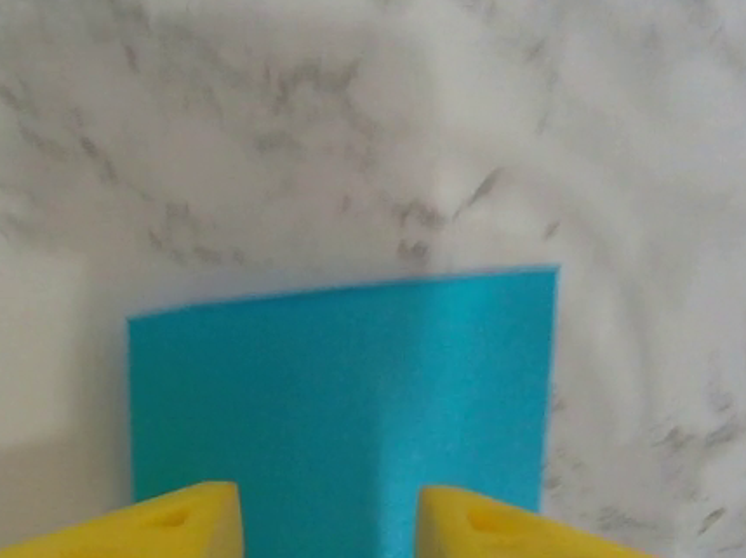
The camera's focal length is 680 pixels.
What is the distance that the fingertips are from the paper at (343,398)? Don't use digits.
One inch
